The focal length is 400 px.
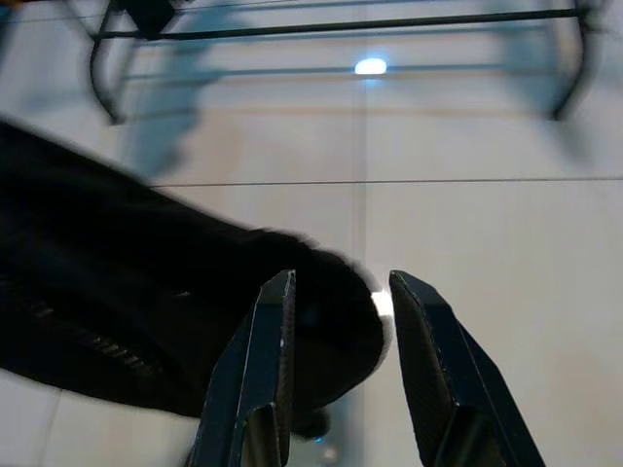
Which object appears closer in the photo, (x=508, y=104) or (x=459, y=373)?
(x=459, y=373)

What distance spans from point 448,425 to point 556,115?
3.022 feet

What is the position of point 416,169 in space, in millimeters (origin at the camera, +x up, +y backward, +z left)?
(123, -812, -218)

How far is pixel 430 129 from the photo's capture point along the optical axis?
83.6 cm

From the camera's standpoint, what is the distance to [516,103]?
83.1 cm

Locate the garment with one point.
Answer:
[147,302]

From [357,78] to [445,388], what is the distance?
0.91 m

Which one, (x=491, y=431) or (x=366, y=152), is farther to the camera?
(x=366, y=152)

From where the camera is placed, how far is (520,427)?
0.07m

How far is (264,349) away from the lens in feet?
0.25

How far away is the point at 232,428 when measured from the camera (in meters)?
0.06

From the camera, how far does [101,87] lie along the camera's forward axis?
887mm

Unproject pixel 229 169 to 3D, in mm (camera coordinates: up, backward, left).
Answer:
(131, -869, 177)

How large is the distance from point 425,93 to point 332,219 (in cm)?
35.1

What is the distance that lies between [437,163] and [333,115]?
25.1cm

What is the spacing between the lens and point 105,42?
34.83 inches

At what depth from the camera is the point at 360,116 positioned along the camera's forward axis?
2.856 feet
